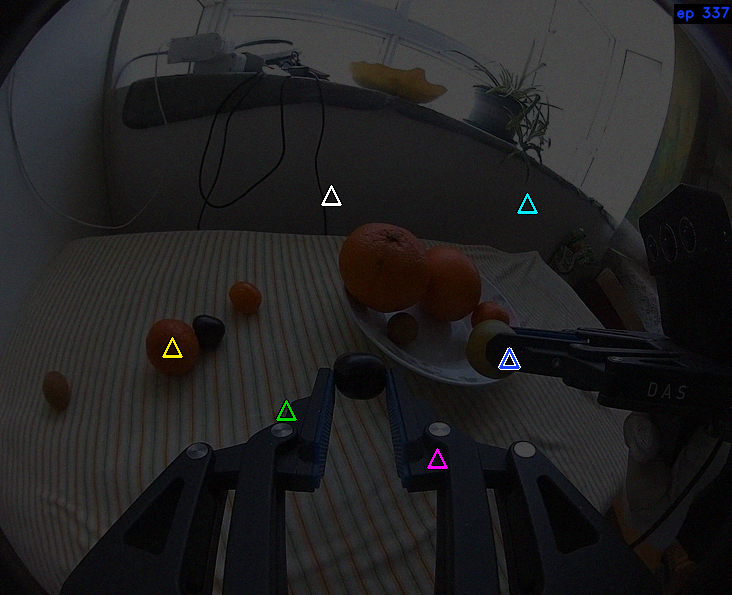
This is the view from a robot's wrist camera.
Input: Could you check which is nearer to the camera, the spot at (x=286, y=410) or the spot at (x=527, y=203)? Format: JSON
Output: {"estimate": "spot at (x=286, y=410)"}
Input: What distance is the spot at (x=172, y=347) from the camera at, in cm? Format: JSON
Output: {"estimate_cm": 15.0}
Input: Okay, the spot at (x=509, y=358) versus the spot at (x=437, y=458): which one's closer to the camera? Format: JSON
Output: {"estimate": "spot at (x=437, y=458)"}
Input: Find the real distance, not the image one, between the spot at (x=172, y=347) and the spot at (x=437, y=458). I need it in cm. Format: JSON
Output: {"estimate_cm": 16.4}
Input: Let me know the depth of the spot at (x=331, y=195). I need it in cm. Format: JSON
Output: {"estimate_cm": 46.0}
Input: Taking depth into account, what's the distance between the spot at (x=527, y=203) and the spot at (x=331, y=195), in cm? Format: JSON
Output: {"estimate_cm": 50.3}
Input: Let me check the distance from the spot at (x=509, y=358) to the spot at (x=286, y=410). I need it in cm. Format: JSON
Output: {"estimate_cm": 13.8}
